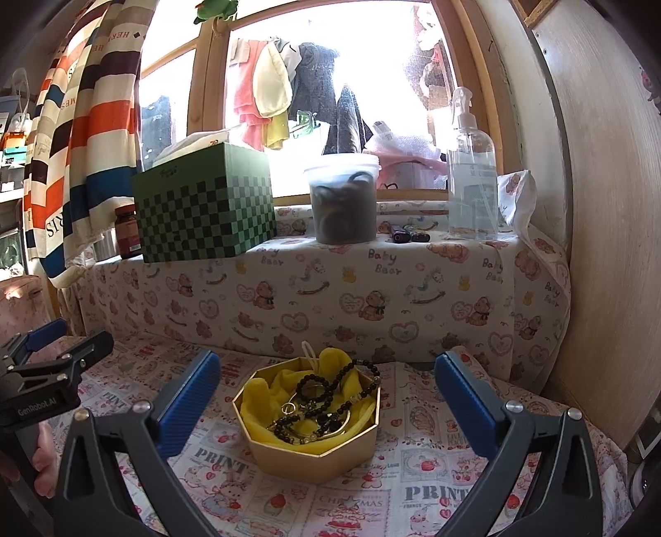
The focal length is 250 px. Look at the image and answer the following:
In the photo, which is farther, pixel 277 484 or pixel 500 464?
pixel 277 484

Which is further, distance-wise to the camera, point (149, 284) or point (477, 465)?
point (149, 284)

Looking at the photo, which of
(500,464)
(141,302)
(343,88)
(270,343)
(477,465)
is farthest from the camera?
(343,88)

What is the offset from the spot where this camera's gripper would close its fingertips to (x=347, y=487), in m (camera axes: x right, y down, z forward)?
(0.013, 0.114, 0.008)

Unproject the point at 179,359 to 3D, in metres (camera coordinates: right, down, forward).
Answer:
(-0.216, 0.116, 0.309)

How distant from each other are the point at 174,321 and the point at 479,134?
0.517 metres

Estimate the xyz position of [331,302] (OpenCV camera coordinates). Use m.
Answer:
(0.004, 0.027, 0.290)

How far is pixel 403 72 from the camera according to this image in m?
0.691

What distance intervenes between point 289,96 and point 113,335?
0.737 metres

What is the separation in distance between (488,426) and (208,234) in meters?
0.297

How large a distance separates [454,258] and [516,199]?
120mm

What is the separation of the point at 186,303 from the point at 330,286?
0.728 ft

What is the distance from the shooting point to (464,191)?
0.893ft

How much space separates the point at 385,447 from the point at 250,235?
27.5 centimetres

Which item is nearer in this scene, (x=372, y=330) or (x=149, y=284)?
(x=372, y=330)

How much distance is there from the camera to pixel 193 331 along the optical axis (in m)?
0.350

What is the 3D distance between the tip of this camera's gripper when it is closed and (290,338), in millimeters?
197

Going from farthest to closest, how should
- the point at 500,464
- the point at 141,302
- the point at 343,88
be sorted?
1. the point at 343,88
2. the point at 141,302
3. the point at 500,464

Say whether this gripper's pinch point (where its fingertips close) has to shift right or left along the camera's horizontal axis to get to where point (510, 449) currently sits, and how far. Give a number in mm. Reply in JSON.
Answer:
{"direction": "right", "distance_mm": 46}

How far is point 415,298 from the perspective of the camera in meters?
0.270

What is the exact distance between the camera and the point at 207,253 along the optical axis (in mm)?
275

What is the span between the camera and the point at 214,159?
0.234m

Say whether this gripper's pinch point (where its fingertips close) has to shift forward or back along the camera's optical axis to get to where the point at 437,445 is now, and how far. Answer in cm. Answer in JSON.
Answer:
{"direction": "forward", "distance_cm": 3.0}

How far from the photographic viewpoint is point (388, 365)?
0.280 metres

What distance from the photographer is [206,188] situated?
24.7 cm

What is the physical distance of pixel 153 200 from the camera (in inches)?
10.36

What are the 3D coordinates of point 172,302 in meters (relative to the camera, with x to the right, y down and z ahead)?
(-0.245, 0.036, 0.341)
